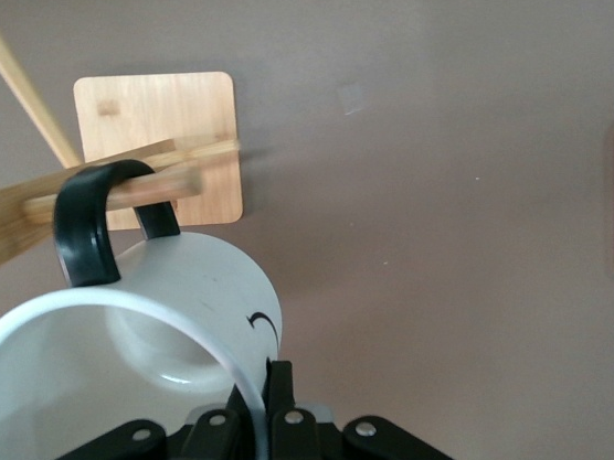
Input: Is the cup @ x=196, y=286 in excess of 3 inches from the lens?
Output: Yes.
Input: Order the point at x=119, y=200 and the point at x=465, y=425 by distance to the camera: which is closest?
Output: The point at x=119, y=200.
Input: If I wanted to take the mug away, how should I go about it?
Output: Grip it firmly and slide the handle off the peg
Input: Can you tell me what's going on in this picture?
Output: A white mug with a black handle is seen up close beside a black gripper, with its handle around a wooden peg above a plain grey-brown surface.
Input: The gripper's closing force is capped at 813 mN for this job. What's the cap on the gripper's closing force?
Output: 813 mN
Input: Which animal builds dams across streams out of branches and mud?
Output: The beaver
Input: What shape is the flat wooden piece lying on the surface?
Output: A square with rounded corners
